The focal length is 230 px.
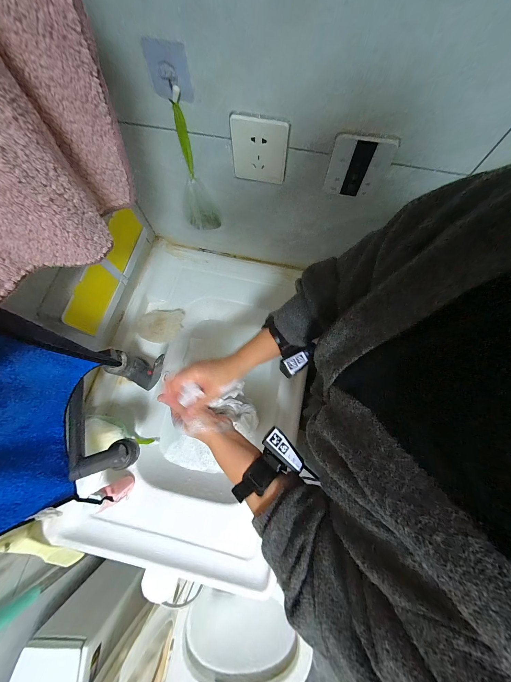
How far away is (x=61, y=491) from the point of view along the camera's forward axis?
1.087ft

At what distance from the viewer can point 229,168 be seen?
0.406 meters

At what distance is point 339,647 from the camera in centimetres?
18.9

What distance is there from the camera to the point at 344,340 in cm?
27.4

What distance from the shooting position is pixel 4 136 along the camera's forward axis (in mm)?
151

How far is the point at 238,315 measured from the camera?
674mm

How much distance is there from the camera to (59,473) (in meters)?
0.335

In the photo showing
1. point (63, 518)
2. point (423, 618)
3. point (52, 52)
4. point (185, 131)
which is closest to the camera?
point (423, 618)

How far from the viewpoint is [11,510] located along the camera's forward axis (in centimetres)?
27.4

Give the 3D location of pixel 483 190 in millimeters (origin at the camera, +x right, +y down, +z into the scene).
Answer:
(183, -121, 181)

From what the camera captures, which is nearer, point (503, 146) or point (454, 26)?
point (454, 26)

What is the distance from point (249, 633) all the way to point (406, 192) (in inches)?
56.71

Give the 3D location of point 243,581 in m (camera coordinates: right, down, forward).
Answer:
(-0.021, 0.449, 0.445)

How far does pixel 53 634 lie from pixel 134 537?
0.817 feet

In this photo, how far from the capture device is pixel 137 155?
438mm

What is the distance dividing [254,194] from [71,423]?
0.513 metres

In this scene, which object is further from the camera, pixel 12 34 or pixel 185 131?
pixel 185 131

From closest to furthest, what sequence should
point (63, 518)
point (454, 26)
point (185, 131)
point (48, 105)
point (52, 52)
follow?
point (52, 52) → point (48, 105) → point (454, 26) → point (185, 131) → point (63, 518)

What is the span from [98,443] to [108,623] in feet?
1.348

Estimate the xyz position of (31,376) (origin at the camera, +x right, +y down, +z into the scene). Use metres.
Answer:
(-0.278, 0.043, 0.296)

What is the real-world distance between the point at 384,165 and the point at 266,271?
361 millimetres

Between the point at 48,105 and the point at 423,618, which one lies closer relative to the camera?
the point at 423,618

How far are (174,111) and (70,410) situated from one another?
47.6 cm
